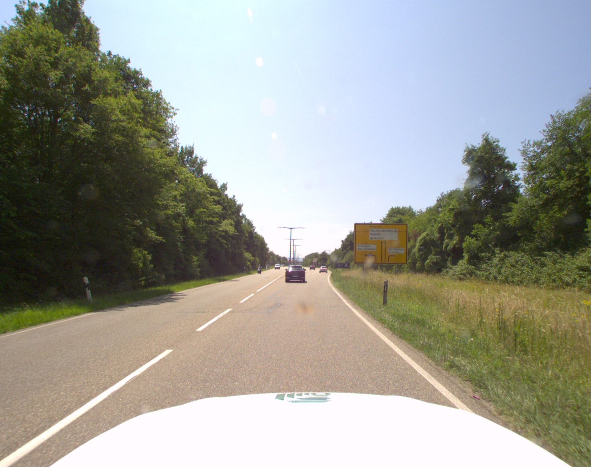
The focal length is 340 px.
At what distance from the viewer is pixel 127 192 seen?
19322 mm

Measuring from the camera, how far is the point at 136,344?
655cm

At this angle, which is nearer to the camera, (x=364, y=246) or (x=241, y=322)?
(x=241, y=322)

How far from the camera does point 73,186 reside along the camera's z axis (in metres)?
17.2

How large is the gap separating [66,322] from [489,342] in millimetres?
10330

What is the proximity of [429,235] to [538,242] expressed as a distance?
14737 millimetres

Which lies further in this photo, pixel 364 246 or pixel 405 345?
pixel 364 246

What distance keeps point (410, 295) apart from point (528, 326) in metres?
8.65

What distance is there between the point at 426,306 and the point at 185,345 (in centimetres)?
947

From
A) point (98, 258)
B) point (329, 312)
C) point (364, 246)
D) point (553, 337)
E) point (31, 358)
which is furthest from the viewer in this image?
point (364, 246)

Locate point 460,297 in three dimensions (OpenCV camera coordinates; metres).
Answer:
(4.81, 1.86, 9.78)

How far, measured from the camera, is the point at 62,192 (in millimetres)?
17777

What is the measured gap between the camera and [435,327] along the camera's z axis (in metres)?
7.70

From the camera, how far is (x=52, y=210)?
14457mm

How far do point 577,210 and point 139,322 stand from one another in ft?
97.3

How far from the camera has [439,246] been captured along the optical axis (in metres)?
42.8

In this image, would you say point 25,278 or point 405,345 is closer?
point 405,345

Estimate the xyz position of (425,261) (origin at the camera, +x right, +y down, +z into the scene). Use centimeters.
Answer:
(1640, 357, 4273)

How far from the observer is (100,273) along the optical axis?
913 inches

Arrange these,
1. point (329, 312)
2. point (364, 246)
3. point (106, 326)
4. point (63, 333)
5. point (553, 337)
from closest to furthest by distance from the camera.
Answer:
1. point (553, 337)
2. point (63, 333)
3. point (106, 326)
4. point (329, 312)
5. point (364, 246)

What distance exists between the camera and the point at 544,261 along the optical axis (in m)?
25.6

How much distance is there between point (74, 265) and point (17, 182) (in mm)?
4594

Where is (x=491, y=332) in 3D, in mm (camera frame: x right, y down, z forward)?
(3907, 1952, 6596)
